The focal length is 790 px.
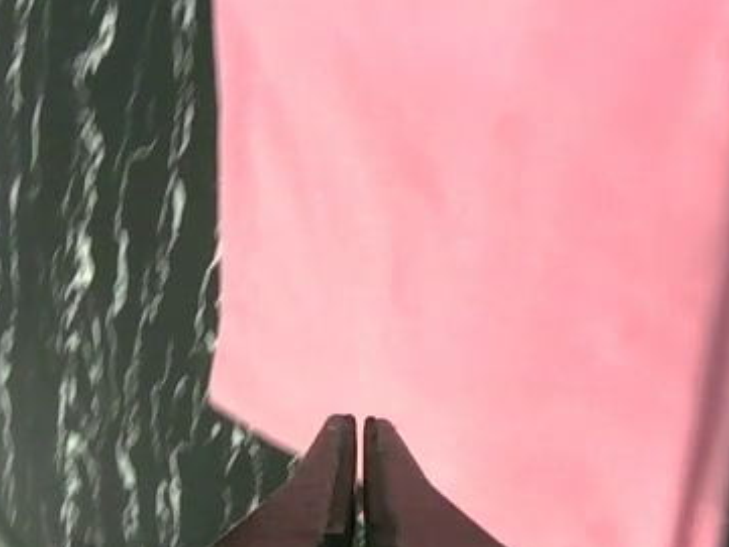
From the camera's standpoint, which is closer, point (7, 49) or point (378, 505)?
point (378, 505)

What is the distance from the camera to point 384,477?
0.106 metres

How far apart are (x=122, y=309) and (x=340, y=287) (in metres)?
0.233

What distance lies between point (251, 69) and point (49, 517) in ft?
1.474

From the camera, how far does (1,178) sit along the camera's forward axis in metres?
0.629

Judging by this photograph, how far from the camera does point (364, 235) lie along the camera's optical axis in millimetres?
292

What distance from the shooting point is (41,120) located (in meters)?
0.557

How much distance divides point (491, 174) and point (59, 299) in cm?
41.3

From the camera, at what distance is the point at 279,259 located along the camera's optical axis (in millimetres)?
334

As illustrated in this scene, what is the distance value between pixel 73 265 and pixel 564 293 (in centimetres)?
40.6

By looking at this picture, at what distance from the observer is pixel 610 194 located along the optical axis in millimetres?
213

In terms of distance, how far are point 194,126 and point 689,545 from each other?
1.019 feet

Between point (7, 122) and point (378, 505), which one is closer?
point (378, 505)

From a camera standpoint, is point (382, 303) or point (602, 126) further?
point (382, 303)

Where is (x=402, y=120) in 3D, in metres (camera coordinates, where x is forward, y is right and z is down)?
(0.272, 0.013, -0.052)

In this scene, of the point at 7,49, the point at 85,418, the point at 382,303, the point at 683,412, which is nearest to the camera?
the point at 683,412

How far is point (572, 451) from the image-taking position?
0.727ft

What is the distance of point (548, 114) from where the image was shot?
0.227m

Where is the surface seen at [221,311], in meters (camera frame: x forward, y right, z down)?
(0.372, -0.067, 0.018)

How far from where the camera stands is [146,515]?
0.494 metres

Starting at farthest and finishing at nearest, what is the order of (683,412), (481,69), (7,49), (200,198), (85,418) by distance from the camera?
1. (7,49)
2. (85,418)
3. (200,198)
4. (481,69)
5. (683,412)

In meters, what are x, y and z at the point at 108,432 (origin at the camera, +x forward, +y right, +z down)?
(0.526, -0.172, 0.107)

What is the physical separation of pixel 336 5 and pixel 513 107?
0.093 m
